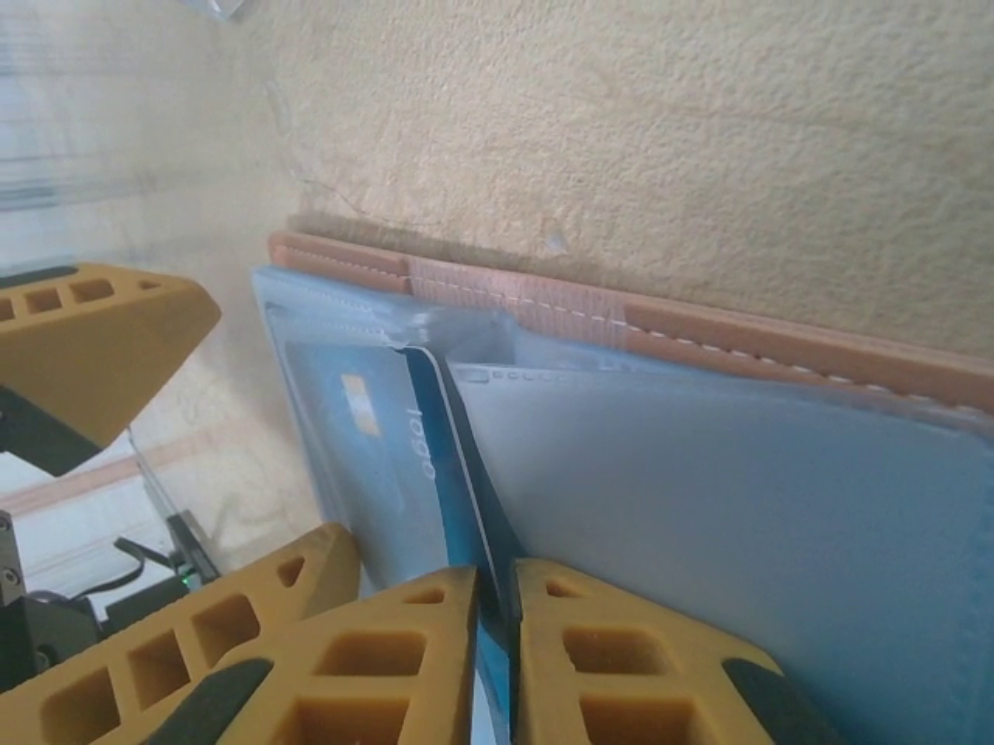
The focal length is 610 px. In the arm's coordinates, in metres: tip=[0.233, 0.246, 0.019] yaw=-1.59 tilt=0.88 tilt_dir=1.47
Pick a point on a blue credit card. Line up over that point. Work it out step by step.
Blue credit card: at (440, 450)
Going straight down, the gripper lands at: (502, 586)
Error right in the image: about -0.012 m
Error up in the image: about 0.020 m
Image right, in the arm's axes = (cos(yaw), sin(yaw)) = (cos(-1.59), sin(-1.59)) = (-0.019, -1.000)
Image up, in the arm's axes = (-sin(yaw), cos(yaw)) = (1.000, -0.019)
Move = error right * image right + error up * image up = -0.012 * (-0.019, -1.000) + 0.020 * (1.000, -0.019) = (0.020, 0.012) m
Target = tip + move = (0.233, 0.246) + (0.020, 0.012) = (0.253, 0.258) m
Length of the move = sqrt(0.020^2 + 0.012^2) = 0.023 m
Lined up to begin with (within 0.02 m)? 0.023 >= 0.02, so no
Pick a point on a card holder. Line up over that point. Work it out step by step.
Card holder: at (699, 329)
Going straight down, the gripper lands at: (502, 586)
Error right in the image: about 0.023 m
Error up in the image: about 0.046 m
Image right, in the arm's axes = (cos(yaw), sin(yaw)) = (cos(-1.59), sin(-1.59)) = (-0.019, -1.000)
Image up, in the arm's axes = (-sin(yaw), cos(yaw)) = (1.000, -0.019)
Move = error right * image right + error up * image up = 0.023 * (-0.019, -1.000) + 0.046 * (1.000, -0.019) = (0.046, -0.024) m
Target = tip + move = (0.233, 0.246) + (0.046, -0.024) = (0.279, 0.222) m
Length of the move = sqrt(0.046^2 + (-0.024)^2) = 0.052 m
Lined up to begin with (within 0.02 m)? 0.052 >= 0.02, so no
